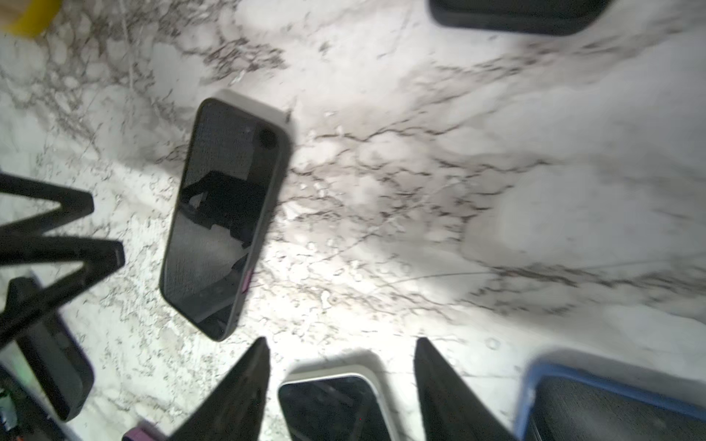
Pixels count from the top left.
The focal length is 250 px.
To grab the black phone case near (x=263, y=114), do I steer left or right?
Left

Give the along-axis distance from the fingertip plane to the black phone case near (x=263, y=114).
Approximately 11.3cm

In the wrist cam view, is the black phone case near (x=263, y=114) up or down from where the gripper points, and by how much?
6.8cm up

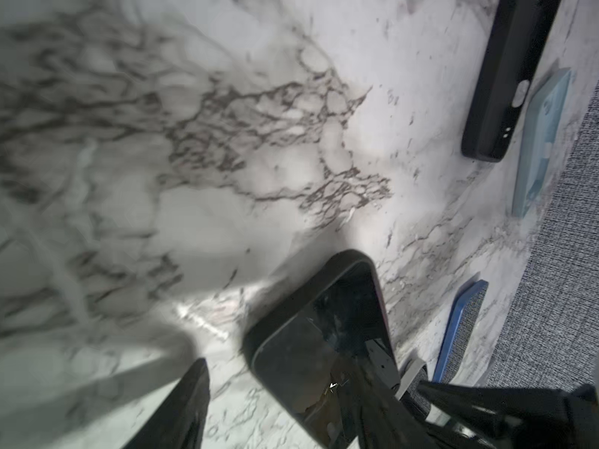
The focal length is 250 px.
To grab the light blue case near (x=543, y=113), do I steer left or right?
Right

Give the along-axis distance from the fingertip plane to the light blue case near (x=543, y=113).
Approximately 20.7cm

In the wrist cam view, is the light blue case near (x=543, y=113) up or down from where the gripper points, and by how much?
7.4cm up

